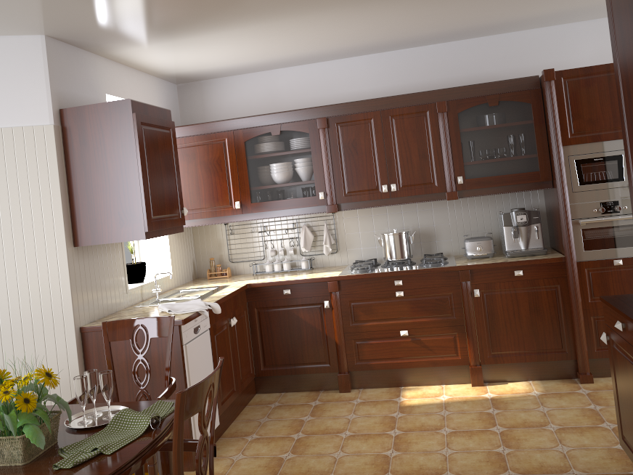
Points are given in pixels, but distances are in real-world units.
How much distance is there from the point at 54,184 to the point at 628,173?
2.88 m

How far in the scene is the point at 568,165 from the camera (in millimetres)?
4248

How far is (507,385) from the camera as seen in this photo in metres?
4.39

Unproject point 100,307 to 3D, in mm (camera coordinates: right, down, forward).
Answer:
(-1279, 413, 3809)

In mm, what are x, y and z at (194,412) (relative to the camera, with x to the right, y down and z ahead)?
(-323, 458, 1728)

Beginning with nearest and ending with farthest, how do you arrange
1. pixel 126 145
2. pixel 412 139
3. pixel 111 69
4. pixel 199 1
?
pixel 199 1 < pixel 126 145 < pixel 111 69 < pixel 412 139

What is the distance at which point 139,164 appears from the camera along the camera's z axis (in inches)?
136

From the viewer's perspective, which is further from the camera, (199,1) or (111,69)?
(111,69)

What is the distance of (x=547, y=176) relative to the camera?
4.37 metres

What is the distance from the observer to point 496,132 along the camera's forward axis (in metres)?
4.41

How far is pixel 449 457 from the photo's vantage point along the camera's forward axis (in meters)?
3.38

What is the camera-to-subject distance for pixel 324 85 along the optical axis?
5.05m

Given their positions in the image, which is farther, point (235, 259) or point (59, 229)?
point (235, 259)

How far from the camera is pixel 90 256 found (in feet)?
12.3

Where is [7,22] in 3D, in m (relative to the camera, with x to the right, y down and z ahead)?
(-1.57, -1.09, 3.14)

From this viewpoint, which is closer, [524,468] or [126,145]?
[524,468]

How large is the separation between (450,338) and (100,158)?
101 inches

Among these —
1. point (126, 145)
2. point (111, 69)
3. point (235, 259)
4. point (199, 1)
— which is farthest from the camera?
point (235, 259)

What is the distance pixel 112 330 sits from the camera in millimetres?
2869

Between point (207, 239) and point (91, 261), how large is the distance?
1.65 m

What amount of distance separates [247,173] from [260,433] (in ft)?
5.99

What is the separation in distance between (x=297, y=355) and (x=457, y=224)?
1.56m

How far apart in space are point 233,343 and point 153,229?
1.13m
